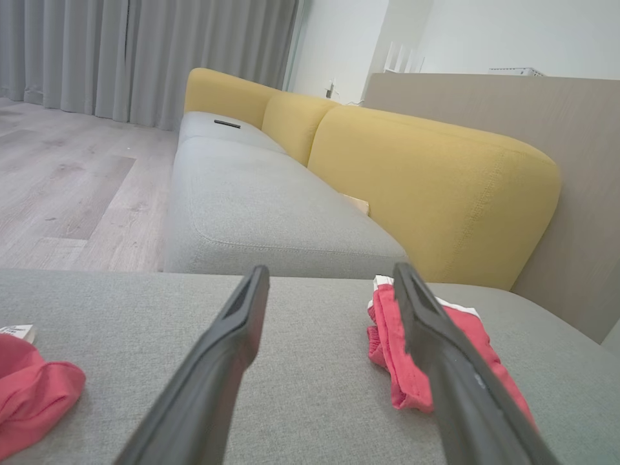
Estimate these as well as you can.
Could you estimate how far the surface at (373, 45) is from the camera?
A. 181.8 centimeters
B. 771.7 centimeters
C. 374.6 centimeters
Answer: A.
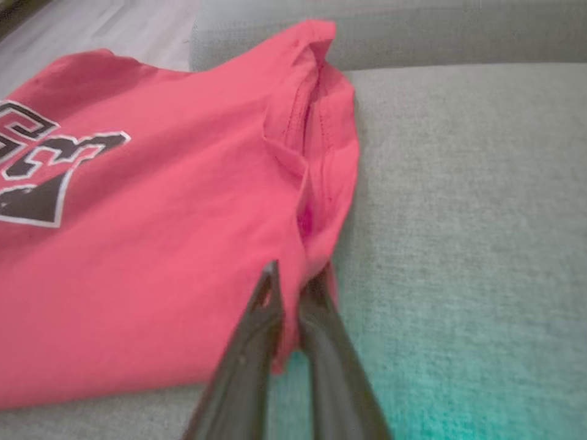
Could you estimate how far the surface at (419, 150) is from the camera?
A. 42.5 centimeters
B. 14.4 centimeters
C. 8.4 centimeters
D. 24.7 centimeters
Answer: B.
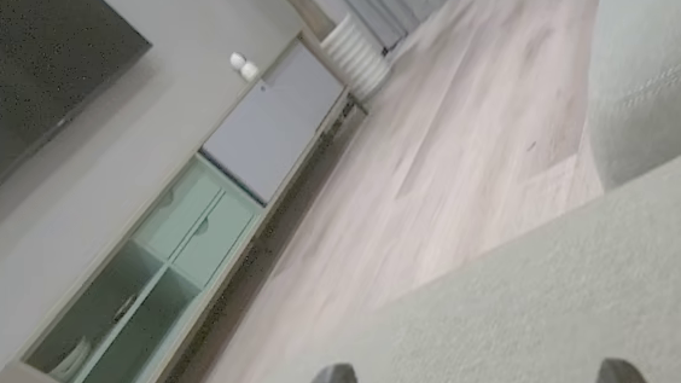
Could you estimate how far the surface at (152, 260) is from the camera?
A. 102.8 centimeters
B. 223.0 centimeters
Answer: B.
